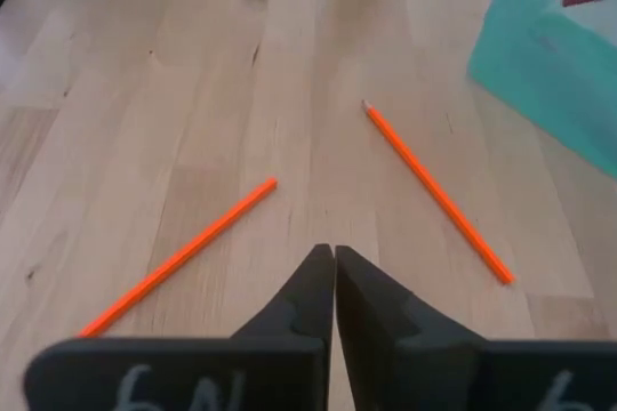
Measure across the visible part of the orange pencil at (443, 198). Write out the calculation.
True span: about 17.1 cm
Endpoints: (364, 100), (510, 282)
Span in the image = sqrt((510 - 364)^2 + (282 - 100)^2) = 233 px
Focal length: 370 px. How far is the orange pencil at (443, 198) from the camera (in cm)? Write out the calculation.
Distance = focal length * true span / span in the image = 370 * 17.1 / 233 = 27.2 cm
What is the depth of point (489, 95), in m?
0.326
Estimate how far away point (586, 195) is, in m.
0.277
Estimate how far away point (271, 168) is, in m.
0.267
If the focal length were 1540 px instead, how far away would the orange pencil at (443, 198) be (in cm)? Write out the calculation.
Distance = focal length * true span / span in the image = 1540 * 17.1 / 233 = 113.0 cm
